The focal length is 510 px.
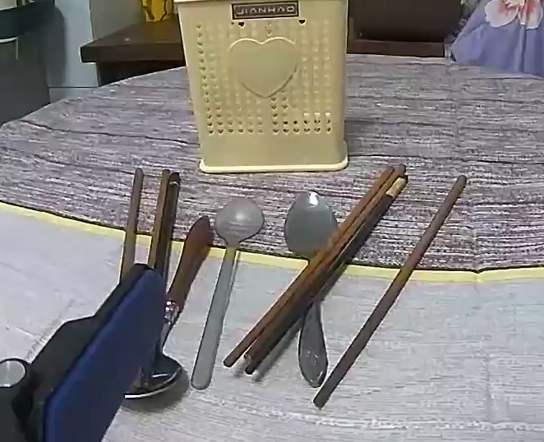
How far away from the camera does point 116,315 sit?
0.310 feet

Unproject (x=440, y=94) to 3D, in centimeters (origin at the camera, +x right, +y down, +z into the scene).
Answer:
(20.9, -15.6, 58.8)

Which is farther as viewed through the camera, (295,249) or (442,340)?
(295,249)

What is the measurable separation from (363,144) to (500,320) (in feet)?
0.87

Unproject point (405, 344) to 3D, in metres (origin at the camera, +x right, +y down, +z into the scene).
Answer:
(0.069, 0.068, 0.260)

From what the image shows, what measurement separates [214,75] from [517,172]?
274 mm

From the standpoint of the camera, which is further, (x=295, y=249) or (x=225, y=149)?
(x=225, y=149)

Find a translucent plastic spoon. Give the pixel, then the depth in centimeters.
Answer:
(226, 282), 32.3 centimeters

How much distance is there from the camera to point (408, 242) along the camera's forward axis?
1.117 feet

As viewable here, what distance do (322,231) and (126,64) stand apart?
2.917ft

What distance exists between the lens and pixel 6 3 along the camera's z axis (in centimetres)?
88.7

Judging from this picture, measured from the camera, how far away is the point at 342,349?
0.26m

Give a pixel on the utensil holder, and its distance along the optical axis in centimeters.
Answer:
[264,77], 40.3 centimeters

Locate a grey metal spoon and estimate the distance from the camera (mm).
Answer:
(308, 240), 340 mm

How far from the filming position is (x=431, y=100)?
1.877ft

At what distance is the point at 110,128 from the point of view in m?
0.57

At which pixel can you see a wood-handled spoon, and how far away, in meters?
(182, 273), 0.324 meters

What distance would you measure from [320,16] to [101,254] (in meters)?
0.25

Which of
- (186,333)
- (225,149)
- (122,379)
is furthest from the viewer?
(225,149)

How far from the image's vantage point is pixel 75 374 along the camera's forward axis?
7.8 cm

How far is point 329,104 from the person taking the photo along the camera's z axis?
412 mm
